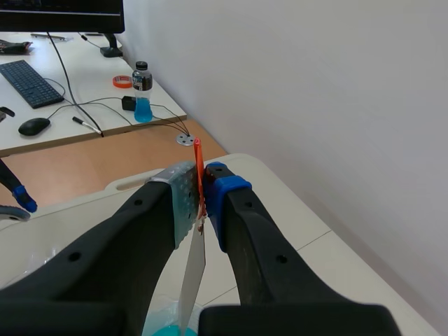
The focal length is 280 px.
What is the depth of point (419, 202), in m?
0.524
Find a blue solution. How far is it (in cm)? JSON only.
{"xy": [142, 113], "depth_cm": 102.8}
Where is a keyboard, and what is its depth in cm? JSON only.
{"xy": [33, 87], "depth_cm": 106.0}
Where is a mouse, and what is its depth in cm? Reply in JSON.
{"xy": [31, 127], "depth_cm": 87.6}
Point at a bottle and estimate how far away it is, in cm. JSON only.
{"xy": [142, 77], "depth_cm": 92.7}
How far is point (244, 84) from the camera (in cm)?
83.8
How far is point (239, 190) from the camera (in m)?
0.101
